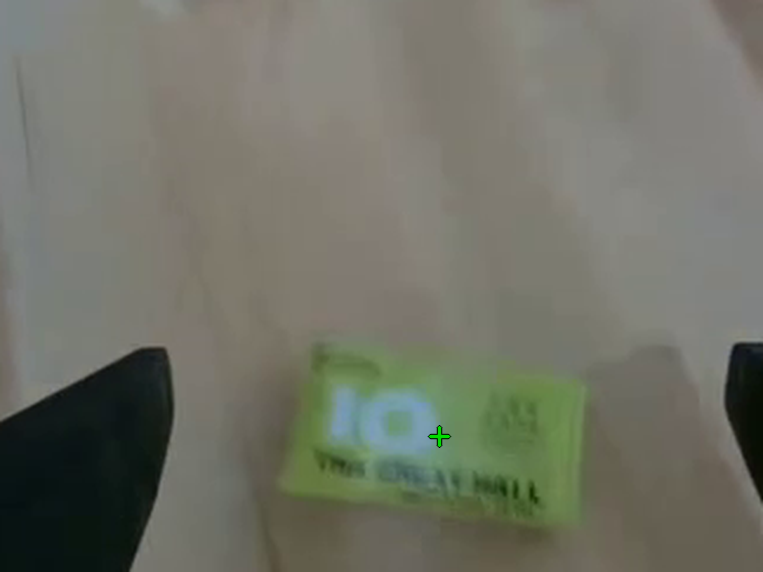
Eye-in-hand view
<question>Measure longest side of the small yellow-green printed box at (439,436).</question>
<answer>2.1 inches</answer>
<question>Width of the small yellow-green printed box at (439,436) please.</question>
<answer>1.0 inches</answer>
